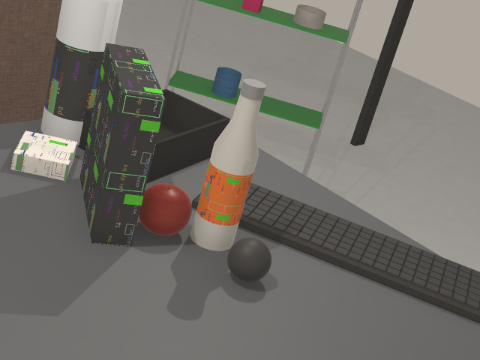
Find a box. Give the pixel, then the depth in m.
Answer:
[120,144], 0.987 m

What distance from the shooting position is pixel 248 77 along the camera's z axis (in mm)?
4962

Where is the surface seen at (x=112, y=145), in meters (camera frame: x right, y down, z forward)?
(-0.153, -0.042, 0.985)

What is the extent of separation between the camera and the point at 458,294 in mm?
1135

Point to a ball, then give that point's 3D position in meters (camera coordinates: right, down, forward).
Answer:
(249,259), at (0.012, 0.099, 1.019)

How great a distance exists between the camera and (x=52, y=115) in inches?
50.25

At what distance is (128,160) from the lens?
999 millimetres

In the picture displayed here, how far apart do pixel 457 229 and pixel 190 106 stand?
8.368 feet

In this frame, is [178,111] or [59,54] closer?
[59,54]

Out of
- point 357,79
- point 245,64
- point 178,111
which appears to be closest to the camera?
point 178,111

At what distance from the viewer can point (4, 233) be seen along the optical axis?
1.010m

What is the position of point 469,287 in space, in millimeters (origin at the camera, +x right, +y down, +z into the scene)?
(324, 152, 1160)

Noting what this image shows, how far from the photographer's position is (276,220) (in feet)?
3.934

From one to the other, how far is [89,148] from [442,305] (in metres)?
0.529

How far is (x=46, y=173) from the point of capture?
116.6 centimetres

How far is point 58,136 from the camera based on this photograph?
50.54 inches

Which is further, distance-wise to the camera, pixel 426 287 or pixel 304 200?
pixel 304 200

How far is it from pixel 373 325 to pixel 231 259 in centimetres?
19.7

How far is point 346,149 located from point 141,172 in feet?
10.942
